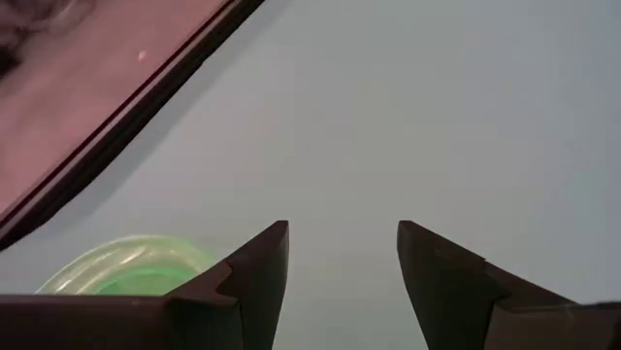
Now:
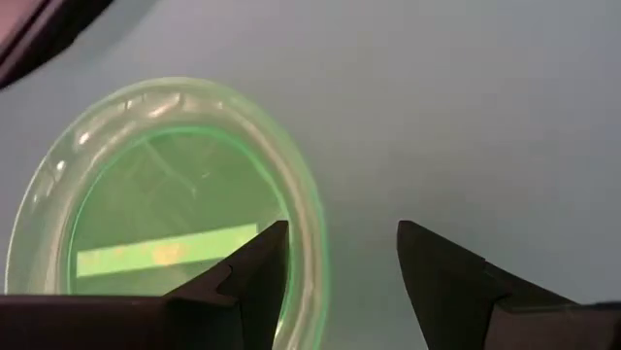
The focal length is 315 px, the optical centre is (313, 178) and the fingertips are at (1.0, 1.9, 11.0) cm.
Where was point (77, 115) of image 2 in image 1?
[61, 267]
